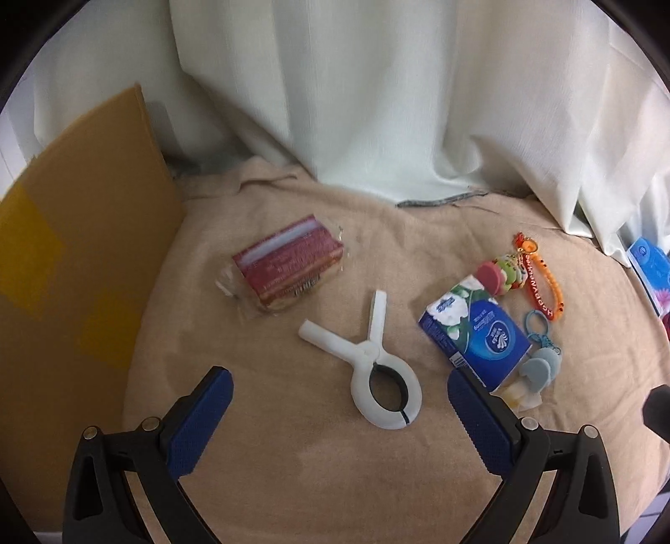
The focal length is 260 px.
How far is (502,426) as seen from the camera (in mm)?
61

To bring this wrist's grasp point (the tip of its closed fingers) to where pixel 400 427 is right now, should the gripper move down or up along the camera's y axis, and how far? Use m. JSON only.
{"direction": "down", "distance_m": 0.054}

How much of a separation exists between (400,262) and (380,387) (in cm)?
10.5

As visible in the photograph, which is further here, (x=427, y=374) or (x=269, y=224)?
(x=269, y=224)

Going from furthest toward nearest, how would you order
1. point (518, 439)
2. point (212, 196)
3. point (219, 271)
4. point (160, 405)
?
point (212, 196), point (219, 271), point (160, 405), point (518, 439)

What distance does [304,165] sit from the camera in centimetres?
25.1

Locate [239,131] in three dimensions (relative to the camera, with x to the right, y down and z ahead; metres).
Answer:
(-0.101, -0.162, 0.223)

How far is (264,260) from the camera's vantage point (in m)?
0.174

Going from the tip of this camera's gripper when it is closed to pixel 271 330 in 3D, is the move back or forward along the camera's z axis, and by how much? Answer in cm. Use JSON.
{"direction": "forward", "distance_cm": 5.2}

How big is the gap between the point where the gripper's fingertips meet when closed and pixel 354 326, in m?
0.057

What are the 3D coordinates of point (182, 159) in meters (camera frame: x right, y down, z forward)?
(-0.200, -0.165, 0.266)

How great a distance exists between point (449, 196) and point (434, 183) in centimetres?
2.3

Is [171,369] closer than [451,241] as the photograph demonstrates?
Yes

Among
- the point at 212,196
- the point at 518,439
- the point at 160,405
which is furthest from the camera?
the point at 212,196

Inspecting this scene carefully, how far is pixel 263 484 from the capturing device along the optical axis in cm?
12.4

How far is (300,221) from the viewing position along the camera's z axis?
0.632ft

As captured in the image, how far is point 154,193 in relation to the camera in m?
0.192

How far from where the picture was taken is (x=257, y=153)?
250 millimetres

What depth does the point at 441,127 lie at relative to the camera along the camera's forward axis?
0.688ft

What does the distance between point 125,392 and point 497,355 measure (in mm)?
288

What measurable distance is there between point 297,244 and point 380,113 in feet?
0.490

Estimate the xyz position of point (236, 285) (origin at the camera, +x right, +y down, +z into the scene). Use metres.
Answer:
(-0.072, 0.000, 0.180)

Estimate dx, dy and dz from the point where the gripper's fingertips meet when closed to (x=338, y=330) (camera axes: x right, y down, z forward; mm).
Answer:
(2, -2, 53)

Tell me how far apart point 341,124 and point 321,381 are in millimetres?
222

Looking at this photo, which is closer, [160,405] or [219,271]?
[160,405]

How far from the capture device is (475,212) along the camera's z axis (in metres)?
0.242

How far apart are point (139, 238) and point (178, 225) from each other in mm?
64
